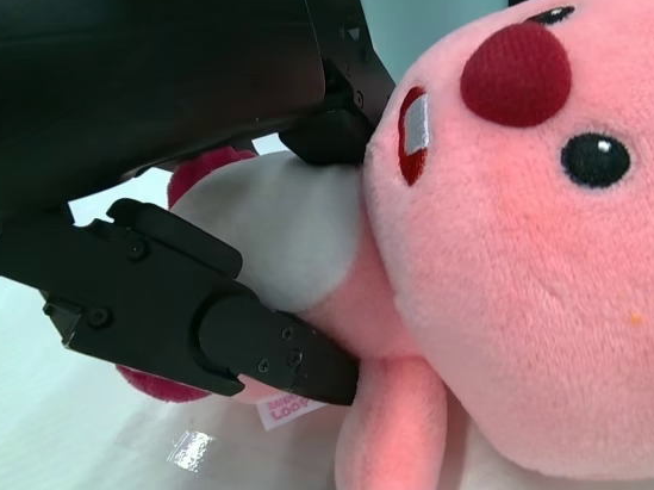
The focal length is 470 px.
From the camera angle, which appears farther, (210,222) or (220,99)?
(210,222)

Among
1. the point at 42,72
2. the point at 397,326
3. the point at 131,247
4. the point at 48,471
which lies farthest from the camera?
the point at 48,471

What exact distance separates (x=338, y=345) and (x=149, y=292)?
47mm

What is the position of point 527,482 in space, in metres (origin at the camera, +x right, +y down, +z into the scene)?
(0.049, 0.058, 0.116)

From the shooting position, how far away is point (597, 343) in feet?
0.23

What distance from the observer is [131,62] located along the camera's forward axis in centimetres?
6.2

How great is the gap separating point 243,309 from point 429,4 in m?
0.21

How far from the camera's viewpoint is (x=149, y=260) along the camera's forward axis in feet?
0.28

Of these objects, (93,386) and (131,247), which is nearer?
(131,247)

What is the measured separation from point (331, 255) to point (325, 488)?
6.8cm

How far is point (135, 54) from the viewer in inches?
2.46

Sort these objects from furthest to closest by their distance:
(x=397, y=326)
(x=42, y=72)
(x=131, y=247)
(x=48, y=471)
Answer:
(x=48, y=471) → (x=397, y=326) → (x=131, y=247) → (x=42, y=72)

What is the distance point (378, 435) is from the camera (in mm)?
104

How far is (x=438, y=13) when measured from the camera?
0.24 m

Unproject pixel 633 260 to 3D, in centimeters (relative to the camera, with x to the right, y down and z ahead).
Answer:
(4.4, 0.2, 6.6)

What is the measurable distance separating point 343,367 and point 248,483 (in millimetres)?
50

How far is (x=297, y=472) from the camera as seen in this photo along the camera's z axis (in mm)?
132

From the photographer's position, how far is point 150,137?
6.7 centimetres

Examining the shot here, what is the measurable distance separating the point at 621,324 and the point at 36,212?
8.6 centimetres

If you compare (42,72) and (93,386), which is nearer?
(42,72)

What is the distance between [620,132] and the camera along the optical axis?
0.223 ft

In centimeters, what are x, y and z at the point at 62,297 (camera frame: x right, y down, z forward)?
(-4.2, 0.8, 7.6)

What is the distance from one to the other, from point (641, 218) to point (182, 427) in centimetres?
14.0
